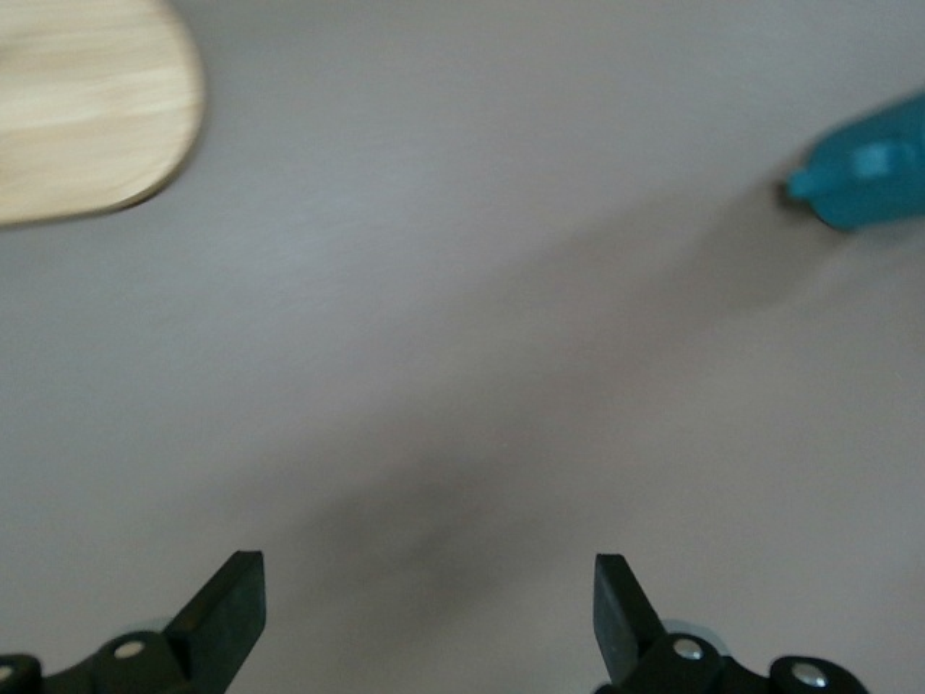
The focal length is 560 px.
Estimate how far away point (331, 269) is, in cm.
34.1
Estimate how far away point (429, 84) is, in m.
0.346
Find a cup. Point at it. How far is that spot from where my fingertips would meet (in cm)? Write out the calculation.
Where the fingertips would meet: at (431, 565), depth ~ 16.4 cm
Cup: at (867, 181), depth ~ 33.9 cm
Ahead = object depth - fingertip depth = 33.9 - 16.4 = 17.5 cm
Right of the fingertips ~ 25.5 cm
Down from the fingertips ~ -16.7 cm
Distance = sqrt(ahead**2 + right**2 + down**2) = sqrt(17.5**2 + 25.5**2 + (-16.7)**2) = 35.1 cm
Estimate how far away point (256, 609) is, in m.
0.145
